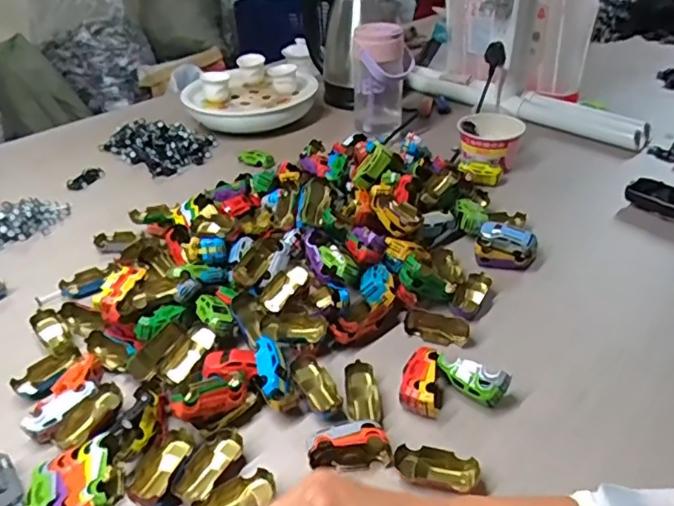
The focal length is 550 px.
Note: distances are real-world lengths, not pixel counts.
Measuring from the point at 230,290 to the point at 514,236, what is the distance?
1.085ft

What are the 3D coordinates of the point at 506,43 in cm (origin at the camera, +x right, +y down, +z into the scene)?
(27.9, -34.6, 91.3)

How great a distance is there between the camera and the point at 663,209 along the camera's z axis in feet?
2.213

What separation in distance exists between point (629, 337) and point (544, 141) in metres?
0.359

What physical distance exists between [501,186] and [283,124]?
17.34 inches

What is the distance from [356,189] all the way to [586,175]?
33.2 cm

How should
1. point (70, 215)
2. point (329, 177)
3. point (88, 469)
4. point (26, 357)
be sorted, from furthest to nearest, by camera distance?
point (70, 215) > point (329, 177) > point (26, 357) > point (88, 469)

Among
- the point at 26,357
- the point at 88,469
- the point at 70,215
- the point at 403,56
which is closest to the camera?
the point at 88,469

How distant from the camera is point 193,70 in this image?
5.348ft

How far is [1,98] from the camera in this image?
6.029 ft

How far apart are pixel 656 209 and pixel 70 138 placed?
95.9cm

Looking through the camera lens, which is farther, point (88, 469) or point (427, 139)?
point (427, 139)

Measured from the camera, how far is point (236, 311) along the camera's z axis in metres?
0.566

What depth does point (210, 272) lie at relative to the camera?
0.609m

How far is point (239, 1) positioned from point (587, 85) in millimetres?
1903

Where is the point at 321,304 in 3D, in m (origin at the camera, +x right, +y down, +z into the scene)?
(-0.017, 0.058, 0.620)

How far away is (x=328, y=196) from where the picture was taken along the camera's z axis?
2.275 ft

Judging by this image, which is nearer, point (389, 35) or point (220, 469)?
point (220, 469)

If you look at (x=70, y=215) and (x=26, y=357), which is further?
(x=70, y=215)

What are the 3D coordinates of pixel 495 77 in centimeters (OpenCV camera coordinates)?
(27.7, -30.6, 96.5)

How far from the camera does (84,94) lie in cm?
225.7

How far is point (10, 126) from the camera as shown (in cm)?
192.5

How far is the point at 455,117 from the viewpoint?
1004 mm
